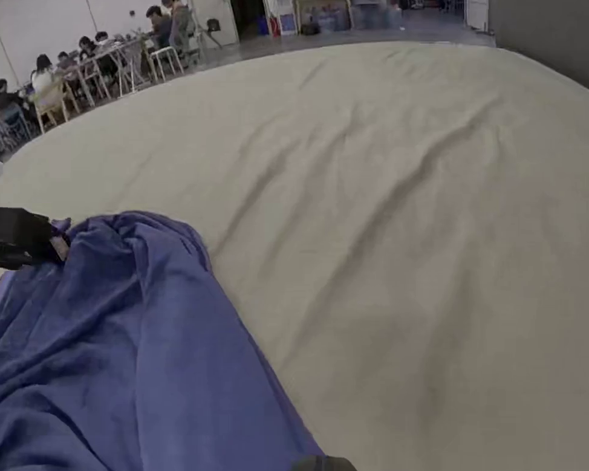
how far away is the spot at pixel (334, 223) from the spot at pixel (429, 332)
Use cm. Use a full sentence. -> distance from the spot at pixel (429, 332) to the spot at pixel (334, 223) is roughly 13.2 cm
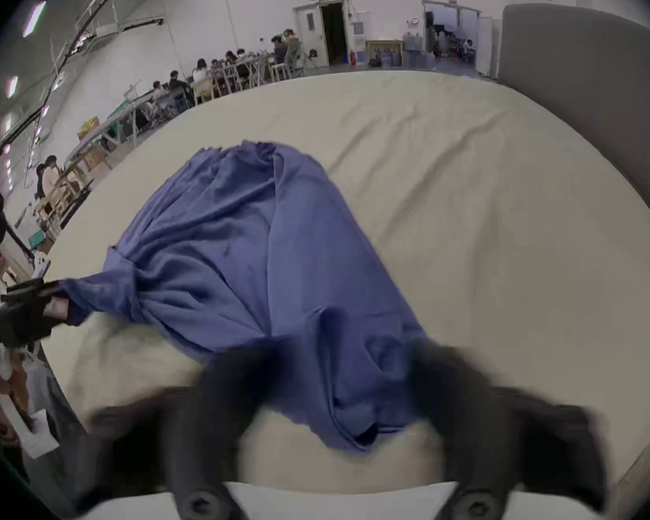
how far away is the spot at pixel (321, 264) from the spot at pixel (456, 334)
Use cm. Use a full sentence. -> distance from the spot at pixel (456, 334) to the spot at pixel (321, 264) is roughly 11.9 cm
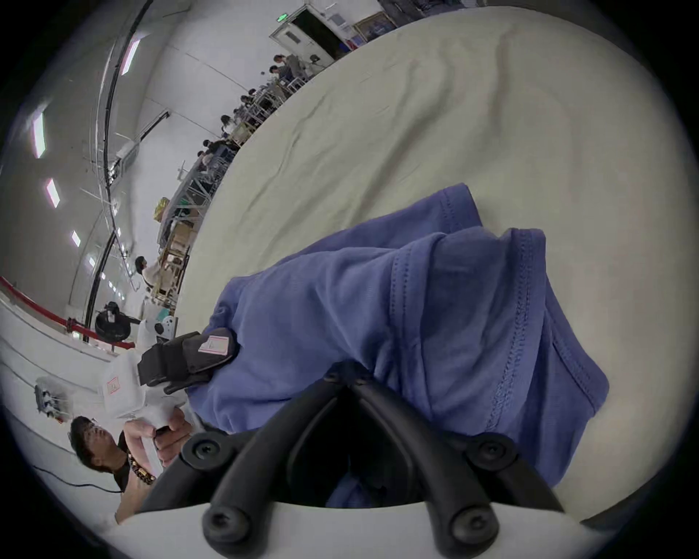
how far away is the spot at pixel (335, 221) from the spot at pixel (322, 115)
Use cm. Use a full sentence. -> distance from the spot at pixel (322, 115) to the spot at pixel (335, 221) is roughly 30.6 cm
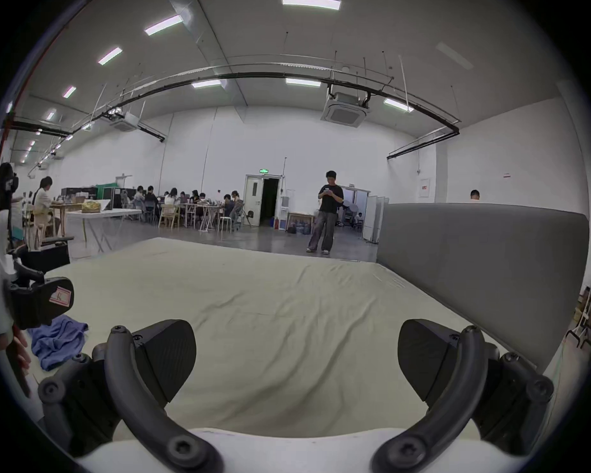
how far away is the spot at pixel (222, 220) from the spot at pixel (252, 238)
Use cm. Use a full sentence. -> distance from the spot at pixel (252, 238) to the spot at pixel (222, 220) is roughly 127.4 cm
